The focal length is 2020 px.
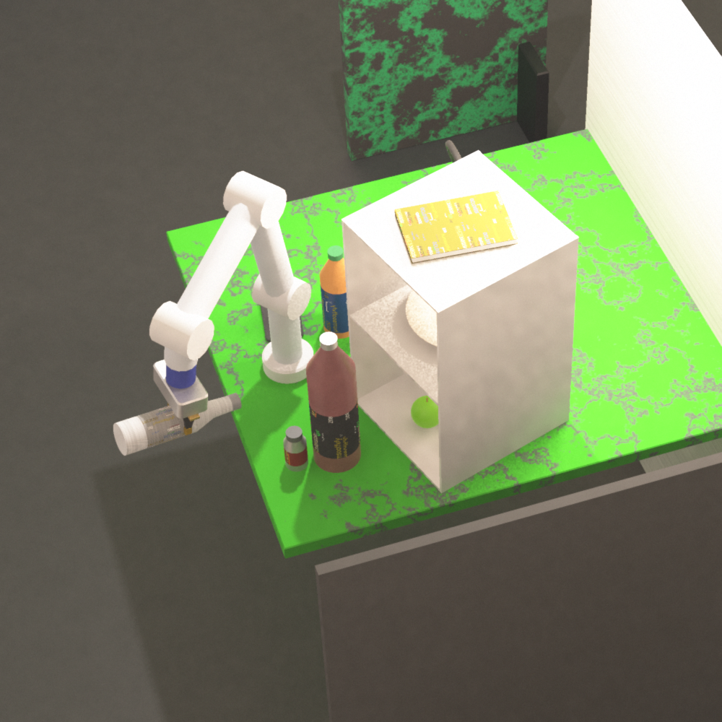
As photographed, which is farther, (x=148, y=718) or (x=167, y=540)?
(x=167, y=540)

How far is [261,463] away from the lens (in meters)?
3.72

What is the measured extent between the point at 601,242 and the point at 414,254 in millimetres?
800

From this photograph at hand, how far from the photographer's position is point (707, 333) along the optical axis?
153.50 inches

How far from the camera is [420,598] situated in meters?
3.29

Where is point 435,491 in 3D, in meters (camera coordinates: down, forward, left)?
(0.236, 3.658, -0.135)

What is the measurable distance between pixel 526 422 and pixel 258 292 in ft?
1.80

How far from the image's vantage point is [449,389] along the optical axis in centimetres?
346.7

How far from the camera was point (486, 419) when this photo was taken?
359.2 cm

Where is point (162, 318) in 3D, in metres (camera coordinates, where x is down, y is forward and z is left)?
(-0.072, 3.424, 0.338)

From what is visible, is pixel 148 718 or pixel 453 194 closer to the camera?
pixel 453 194

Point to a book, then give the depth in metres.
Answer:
(455,227), 3.431 metres

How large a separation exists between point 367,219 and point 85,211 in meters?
1.88

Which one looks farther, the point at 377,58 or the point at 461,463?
the point at 377,58

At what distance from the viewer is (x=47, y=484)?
4585mm

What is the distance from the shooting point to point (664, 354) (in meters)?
3.87

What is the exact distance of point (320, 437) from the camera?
11.927ft

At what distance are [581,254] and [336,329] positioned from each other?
0.54 meters
